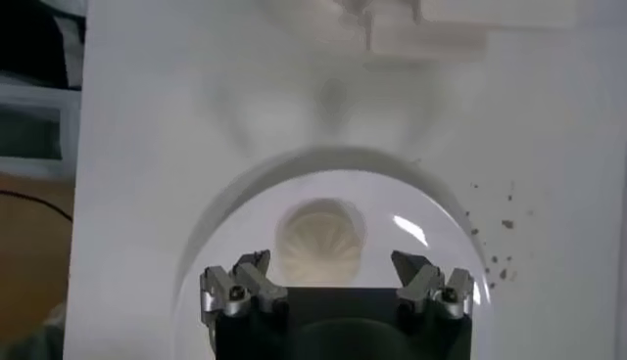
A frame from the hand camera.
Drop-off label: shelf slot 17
What's the camera's distance to point (476, 40), in centimeters? Don't use digits.
Answer:
thirty-five centimetres
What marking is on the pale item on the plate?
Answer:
Radiating ridges or folds
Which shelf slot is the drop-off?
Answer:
Slot 17
the depth at point (48, 147), in centimeters? Don't use digits.
Answer:
seventy-six centimetres
Is the plate at (431, 209) further away from the camera than point (554, 300)? (yes/no)
Answer:
no
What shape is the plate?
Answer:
The plate is round.
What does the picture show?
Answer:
A gripper is held over a white plate with a pale, round, ridged item on it, on a white table with some dark crumbs to the right.
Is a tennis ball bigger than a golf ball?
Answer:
Yes, a tennis ball is bigger than a golf ball.
